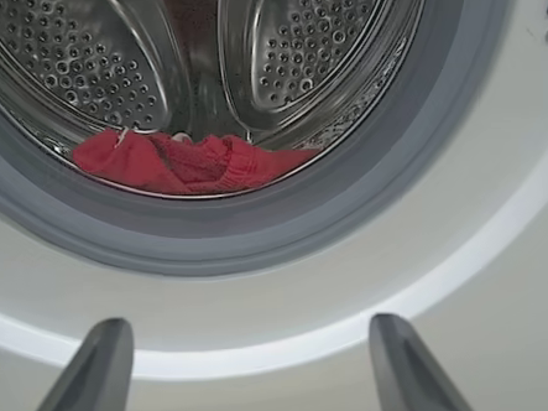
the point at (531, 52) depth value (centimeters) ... 32.3
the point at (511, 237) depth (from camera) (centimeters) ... 36.7
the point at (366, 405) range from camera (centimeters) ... 43.2
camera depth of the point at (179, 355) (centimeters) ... 39.4
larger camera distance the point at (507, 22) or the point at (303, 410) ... point at (303, 410)
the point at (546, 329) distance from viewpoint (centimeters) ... 41.7
